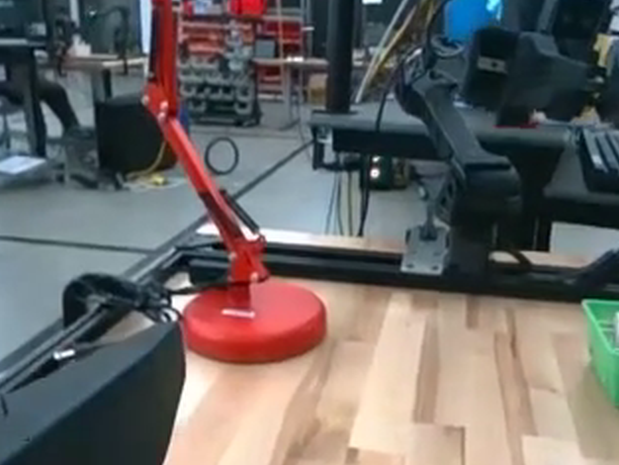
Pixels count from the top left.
farther object (the spot at pixel column 424, row 353 | the spot at pixel column 562, row 72): the spot at pixel column 424, row 353
distance from the spot at pixel column 40, row 76 to the spot at pixel column 220, row 131: 143 centimeters
camera-to-spot at pixel column 48, row 196 distance: 428 centimeters
estimated depth of the spot at pixel column 244, row 171: 479 centimeters
the spot at pixel column 220, row 131 depth from viewpoint: 545 centimeters
